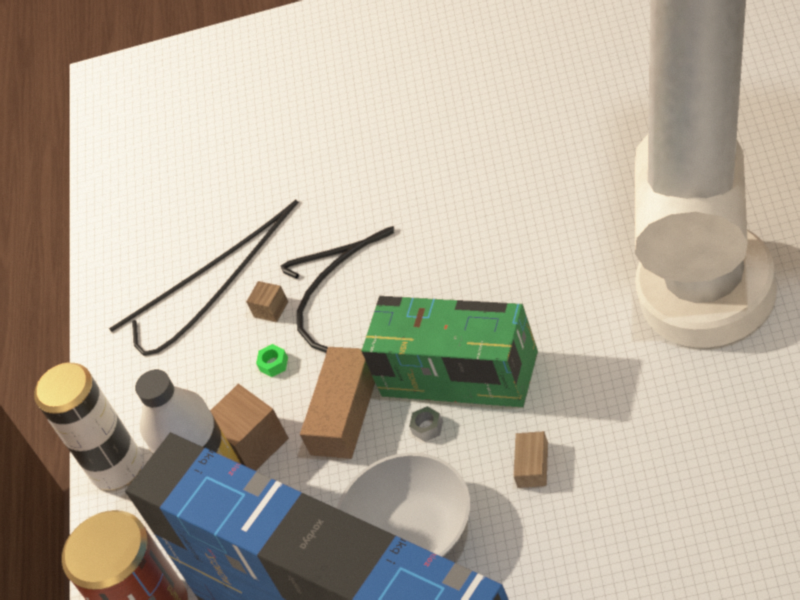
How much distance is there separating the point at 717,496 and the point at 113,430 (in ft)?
1.738

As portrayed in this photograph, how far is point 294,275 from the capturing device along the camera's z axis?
1.796m

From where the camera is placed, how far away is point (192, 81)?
79.28 inches

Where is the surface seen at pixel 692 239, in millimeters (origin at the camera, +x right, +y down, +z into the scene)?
(240, -50, 1529)

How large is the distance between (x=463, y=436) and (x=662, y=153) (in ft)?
1.052

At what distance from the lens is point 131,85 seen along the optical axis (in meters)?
2.035

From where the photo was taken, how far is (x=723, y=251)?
1.538 metres

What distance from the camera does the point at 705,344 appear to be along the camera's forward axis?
1624 mm

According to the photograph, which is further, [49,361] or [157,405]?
[49,361]

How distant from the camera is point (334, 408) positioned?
5.407 ft

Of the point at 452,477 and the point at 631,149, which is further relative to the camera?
the point at 631,149

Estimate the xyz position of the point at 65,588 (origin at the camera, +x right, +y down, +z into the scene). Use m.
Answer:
(-0.470, 0.406, 2.619)

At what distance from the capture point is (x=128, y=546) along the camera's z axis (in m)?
1.519

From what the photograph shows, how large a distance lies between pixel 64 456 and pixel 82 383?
1.192 metres

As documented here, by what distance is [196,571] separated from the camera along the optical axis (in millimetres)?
1501

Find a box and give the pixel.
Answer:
(338, 404)

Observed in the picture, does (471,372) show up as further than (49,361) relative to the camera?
No

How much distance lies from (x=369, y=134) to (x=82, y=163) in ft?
1.041
